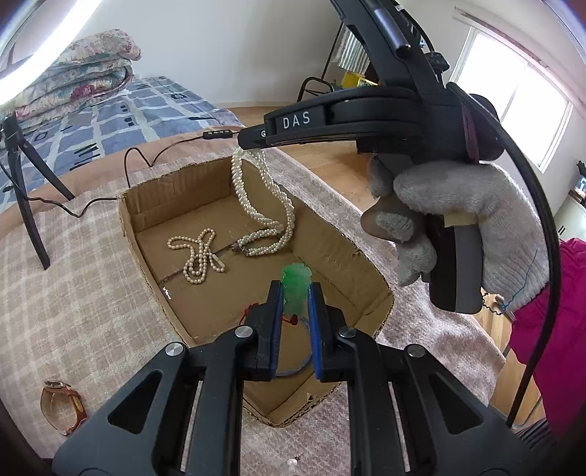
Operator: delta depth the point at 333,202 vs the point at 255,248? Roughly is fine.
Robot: 10 cm.
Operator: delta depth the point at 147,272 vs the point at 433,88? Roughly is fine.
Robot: 9 cm.
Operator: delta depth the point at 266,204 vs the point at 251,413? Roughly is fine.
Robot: 18 cm.
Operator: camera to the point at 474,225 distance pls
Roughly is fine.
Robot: 9 cm.
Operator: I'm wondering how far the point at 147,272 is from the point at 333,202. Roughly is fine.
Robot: 29 cm.
